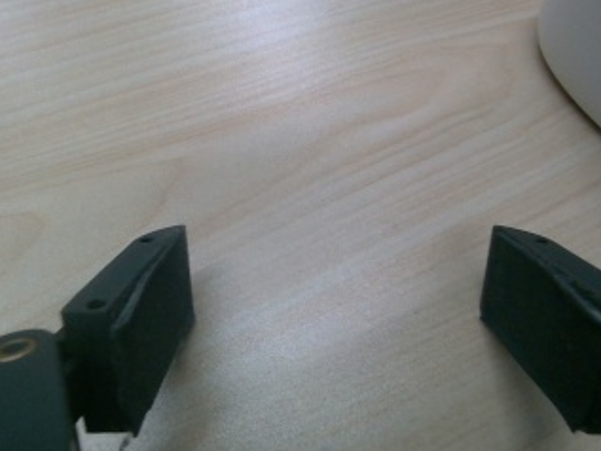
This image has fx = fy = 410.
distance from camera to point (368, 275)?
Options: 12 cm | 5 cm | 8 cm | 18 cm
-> 12 cm
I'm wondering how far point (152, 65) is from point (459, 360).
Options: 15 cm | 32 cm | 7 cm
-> 15 cm
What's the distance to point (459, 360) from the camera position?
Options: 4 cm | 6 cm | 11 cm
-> 11 cm
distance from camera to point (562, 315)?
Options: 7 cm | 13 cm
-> 7 cm
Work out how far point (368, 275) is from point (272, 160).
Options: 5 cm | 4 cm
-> 5 cm
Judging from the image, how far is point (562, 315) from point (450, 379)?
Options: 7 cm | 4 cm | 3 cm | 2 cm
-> 4 cm
